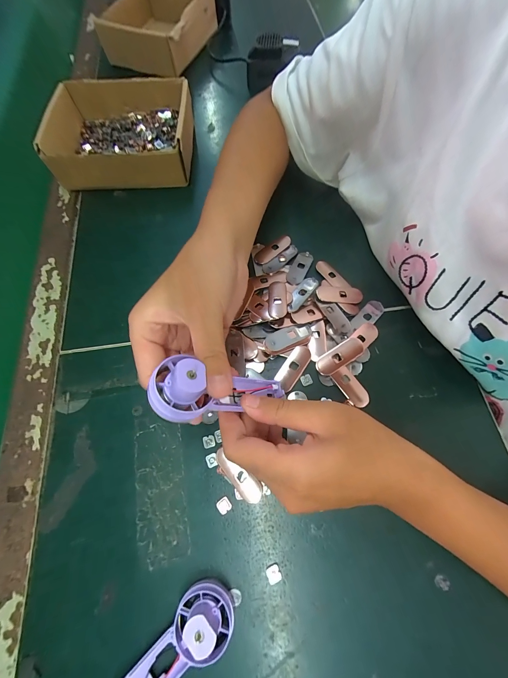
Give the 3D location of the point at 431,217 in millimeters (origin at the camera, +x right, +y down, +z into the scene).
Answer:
(141, -97, 216)

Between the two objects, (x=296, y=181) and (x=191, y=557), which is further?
(x=296, y=181)

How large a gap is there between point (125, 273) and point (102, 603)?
0.955 feet

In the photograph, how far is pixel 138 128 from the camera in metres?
0.378

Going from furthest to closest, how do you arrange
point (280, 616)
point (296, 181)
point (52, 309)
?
point (296, 181) > point (52, 309) > point (280, 616)

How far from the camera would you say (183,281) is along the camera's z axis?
17.7cm

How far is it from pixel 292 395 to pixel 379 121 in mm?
252

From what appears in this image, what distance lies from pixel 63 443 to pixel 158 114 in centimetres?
43.2

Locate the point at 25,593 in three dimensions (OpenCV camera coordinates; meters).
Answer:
(-0.175, 0.195, 0.208)

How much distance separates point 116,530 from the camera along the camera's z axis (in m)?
0.218

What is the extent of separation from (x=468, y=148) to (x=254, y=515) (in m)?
0.309

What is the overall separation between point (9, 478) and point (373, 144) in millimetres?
445

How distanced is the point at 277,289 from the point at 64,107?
372 millimetres

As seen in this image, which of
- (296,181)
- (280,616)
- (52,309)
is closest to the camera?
(280,616)

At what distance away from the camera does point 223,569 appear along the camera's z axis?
8.25 inches

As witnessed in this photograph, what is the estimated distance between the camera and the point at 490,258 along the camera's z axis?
0.653ft

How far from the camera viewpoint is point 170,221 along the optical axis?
33.5 centimetres

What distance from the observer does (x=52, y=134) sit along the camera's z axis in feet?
1.090

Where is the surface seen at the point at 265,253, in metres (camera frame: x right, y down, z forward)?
(0.013, -0.098, 0.312)

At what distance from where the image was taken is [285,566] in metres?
0.207

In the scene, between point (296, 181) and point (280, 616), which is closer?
point (280, 616)

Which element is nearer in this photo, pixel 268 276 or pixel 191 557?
pixel 191 557

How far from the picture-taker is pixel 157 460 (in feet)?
0.781
